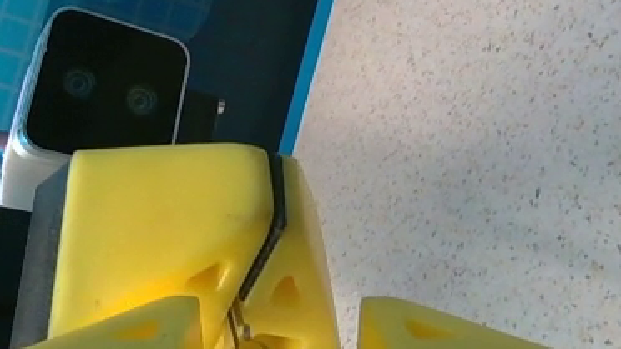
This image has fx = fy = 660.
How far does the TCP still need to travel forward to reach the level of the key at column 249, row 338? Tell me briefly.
That'd be 0.6 cm.
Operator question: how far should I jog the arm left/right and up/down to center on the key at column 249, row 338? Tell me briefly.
Move 0.5 cm to the left and 0.8 cm down.
